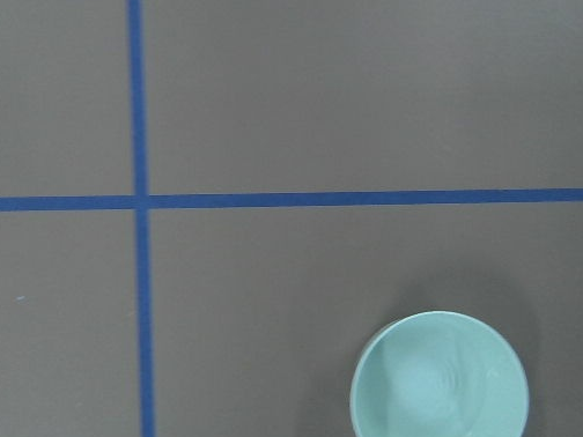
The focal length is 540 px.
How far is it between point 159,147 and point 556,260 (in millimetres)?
318

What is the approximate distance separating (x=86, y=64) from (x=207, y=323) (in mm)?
213

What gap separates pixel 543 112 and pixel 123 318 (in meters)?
0.357

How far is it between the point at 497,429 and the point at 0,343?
37.4 cm

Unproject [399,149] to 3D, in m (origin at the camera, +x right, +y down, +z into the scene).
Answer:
(0.083, -0.053, 0.411)

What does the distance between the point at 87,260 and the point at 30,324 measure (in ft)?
0.202

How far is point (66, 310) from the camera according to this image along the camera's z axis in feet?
1.299

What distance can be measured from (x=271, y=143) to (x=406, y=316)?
6.58 inches

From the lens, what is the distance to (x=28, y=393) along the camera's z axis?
0.395 meters

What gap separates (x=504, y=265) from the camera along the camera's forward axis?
417mm

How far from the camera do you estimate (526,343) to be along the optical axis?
419 millimetres

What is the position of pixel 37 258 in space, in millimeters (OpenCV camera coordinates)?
(-187, 29, 394)

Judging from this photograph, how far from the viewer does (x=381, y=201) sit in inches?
16.15

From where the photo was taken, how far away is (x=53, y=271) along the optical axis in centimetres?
39.5

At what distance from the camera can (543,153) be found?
0.418 metres

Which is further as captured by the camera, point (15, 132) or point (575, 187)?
point (575, 187)

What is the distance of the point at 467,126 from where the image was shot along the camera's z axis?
0.414 meters

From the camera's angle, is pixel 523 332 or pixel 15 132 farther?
pixel 523 332

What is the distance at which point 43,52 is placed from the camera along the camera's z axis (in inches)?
15.47

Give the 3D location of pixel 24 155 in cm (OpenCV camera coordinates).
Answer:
(-19.6, -4.6, 39.3)
